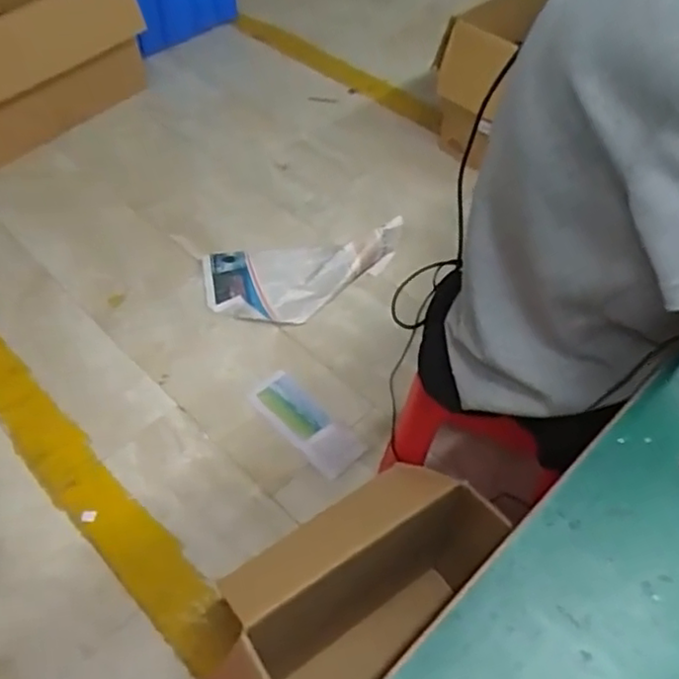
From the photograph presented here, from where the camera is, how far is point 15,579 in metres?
1.09

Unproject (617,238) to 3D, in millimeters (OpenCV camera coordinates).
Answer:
(246, -89, 581)

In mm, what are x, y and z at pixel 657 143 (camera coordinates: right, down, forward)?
(229, -141, 471)

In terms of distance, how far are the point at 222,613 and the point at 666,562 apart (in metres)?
0.86

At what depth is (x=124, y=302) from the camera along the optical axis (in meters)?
1.43

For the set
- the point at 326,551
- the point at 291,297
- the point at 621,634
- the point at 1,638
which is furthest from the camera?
the point at 291,297

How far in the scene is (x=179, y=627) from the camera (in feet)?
3.60

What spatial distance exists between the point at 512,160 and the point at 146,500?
36.28 inches

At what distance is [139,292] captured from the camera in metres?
1.43

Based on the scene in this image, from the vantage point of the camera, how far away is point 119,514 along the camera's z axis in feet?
3.92

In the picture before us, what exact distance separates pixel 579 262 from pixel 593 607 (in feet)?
1.08

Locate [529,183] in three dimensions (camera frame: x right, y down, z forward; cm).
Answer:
(17.7, -14.6, 61.2)

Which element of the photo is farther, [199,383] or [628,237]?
[199,383]

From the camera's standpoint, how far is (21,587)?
108.2 cm

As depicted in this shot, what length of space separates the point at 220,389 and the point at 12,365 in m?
0.43

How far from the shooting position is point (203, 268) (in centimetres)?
160.9

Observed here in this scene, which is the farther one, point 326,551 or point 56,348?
point 56,348

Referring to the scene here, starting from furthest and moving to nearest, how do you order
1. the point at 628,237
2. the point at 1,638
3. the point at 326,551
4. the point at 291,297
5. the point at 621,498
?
1. the point at 291,297
2. the point at 1,638
3. the point at 326,551
4. the point at 628,237
5. the point at 621,498

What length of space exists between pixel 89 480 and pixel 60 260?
22.52 inches

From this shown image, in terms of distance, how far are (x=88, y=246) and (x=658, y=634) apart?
4.794ft

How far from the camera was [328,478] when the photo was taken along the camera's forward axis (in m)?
1.25

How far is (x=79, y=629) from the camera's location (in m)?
1.06

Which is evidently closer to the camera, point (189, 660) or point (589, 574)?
point (589, 574)
